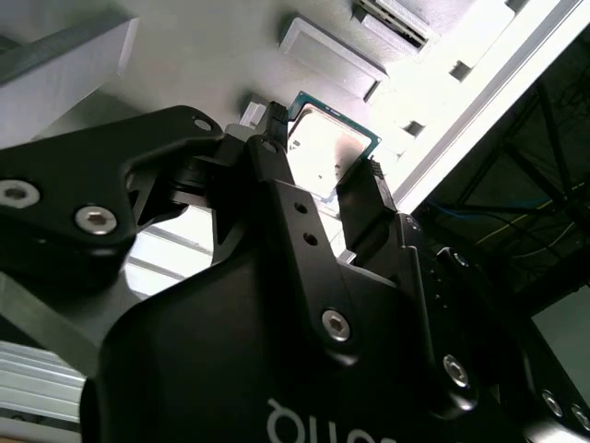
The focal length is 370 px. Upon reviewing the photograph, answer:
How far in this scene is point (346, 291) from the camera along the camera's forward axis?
0.08 metres

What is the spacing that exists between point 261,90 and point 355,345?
171mm

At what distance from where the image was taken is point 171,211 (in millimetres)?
106

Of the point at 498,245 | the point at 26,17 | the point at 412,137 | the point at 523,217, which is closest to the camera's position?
the point at 26,17

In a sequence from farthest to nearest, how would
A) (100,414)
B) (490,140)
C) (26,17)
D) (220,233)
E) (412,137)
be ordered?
(490,140) > (412,137) > (26,17) > (220,233) > (100,414)

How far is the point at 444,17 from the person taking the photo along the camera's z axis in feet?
0.60

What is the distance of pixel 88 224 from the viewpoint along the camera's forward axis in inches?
2.49

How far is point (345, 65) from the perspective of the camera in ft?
0.62

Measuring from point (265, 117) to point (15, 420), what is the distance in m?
1.12

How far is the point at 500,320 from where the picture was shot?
0.328 feet

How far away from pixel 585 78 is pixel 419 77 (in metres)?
1.14

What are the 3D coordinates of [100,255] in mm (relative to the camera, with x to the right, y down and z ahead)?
(-33, 6, 62)

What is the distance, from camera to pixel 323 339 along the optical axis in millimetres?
63

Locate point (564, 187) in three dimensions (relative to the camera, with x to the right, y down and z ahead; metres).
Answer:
(0.656, -0.078, 0.872)

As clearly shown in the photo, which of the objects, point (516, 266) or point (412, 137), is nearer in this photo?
point (412, 137)

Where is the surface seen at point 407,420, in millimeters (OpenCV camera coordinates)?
(21, 37, 67)

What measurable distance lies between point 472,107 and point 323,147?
4.88 inches

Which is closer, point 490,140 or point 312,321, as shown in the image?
point 312,321

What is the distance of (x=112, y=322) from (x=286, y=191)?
5.0 centimetres

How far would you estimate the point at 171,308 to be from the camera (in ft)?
0.21

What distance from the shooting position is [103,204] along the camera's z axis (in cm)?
6.8

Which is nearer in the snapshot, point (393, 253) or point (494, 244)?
point (393, 253)

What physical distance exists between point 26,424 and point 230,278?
113.0 centimetres
